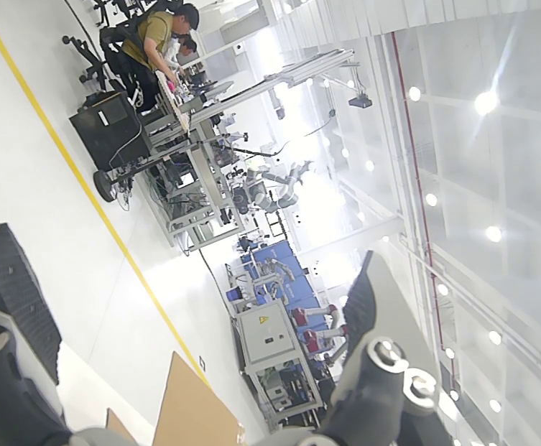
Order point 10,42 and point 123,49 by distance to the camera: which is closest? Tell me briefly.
Point 10,42 is closest.

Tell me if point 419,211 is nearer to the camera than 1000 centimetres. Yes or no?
Yes

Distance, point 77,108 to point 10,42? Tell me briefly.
77 centimetres or so.

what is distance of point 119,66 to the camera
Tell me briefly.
About 298 centimetres.

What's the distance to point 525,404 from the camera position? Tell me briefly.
Depth: 615 centimetres.

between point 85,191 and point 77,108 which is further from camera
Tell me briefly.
Point 77,108 is further.

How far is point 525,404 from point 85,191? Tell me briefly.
751 centimetres or so.

